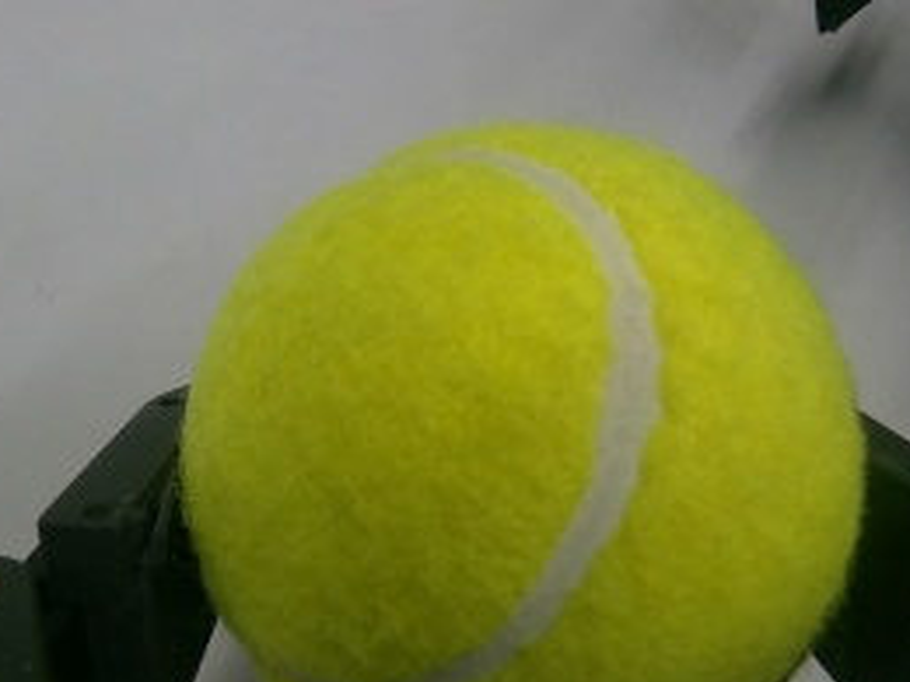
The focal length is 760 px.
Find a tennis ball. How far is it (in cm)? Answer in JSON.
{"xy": [526, 438], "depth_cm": 4.3}
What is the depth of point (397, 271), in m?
0.047
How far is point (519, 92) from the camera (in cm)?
20.6
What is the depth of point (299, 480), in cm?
4.7
